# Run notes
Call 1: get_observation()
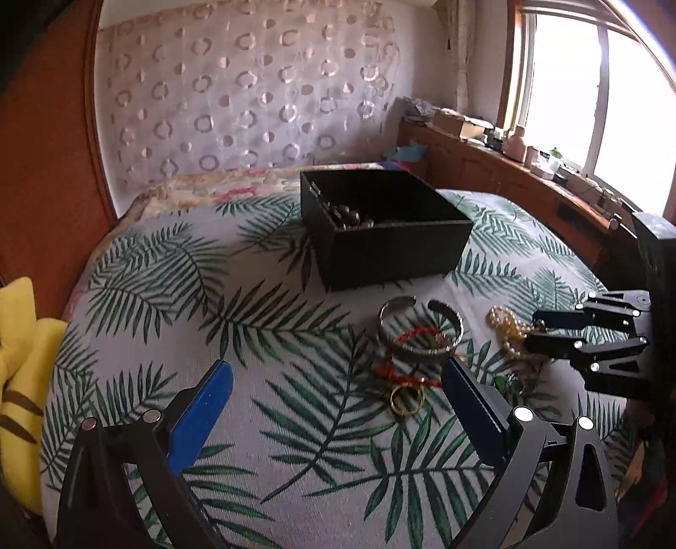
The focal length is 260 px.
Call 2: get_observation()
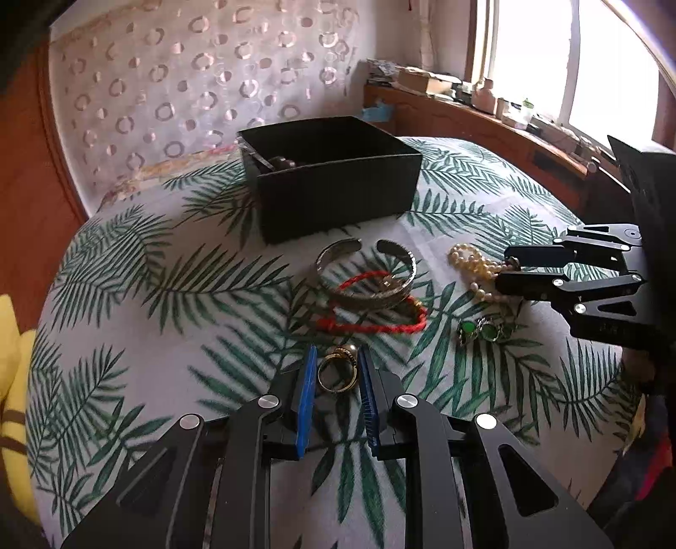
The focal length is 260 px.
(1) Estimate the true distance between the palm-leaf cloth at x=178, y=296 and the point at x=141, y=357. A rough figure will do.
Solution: Approx. 5 centimeters
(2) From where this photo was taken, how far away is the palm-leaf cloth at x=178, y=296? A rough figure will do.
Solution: Approx. 15 centimeters
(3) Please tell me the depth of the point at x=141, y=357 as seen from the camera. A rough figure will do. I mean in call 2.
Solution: Approx. 12 centimeters
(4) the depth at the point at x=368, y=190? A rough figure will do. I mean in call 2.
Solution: Approx. 18 centimeters
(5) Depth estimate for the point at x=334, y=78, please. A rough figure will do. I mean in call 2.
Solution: Approx. 156 centimeters
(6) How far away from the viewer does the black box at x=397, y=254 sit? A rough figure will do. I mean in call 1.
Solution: Approx. 20 centimeters
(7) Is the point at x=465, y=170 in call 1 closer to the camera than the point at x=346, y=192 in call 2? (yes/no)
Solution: No
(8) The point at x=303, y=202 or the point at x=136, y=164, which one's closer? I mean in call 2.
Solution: The point at x=303, y=202
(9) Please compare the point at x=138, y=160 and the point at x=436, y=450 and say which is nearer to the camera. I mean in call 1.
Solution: The point at x=436, y=450
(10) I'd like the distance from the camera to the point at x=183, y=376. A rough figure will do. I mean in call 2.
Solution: Approx. 12 centimeters
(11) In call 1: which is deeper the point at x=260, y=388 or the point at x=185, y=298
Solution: The point at x=185, y=298
